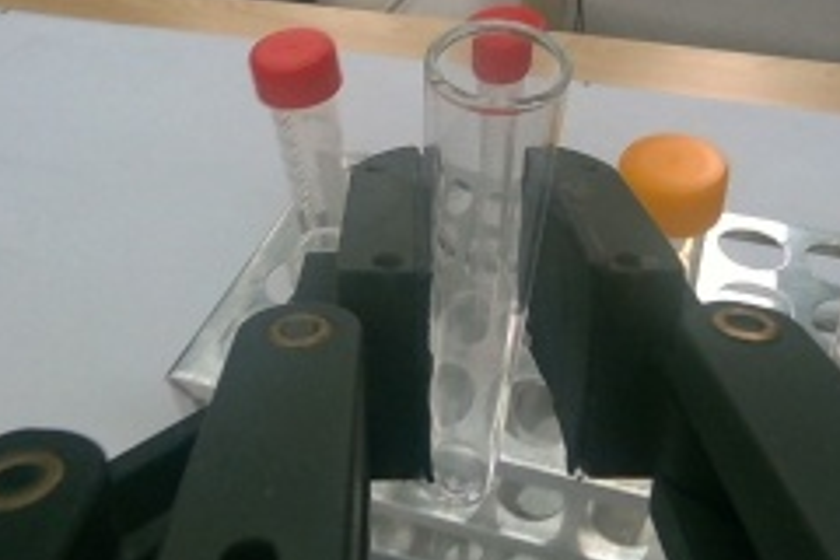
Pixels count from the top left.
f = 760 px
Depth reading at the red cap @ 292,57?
About 18 centimeters

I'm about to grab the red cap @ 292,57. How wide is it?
About 2 centimeters

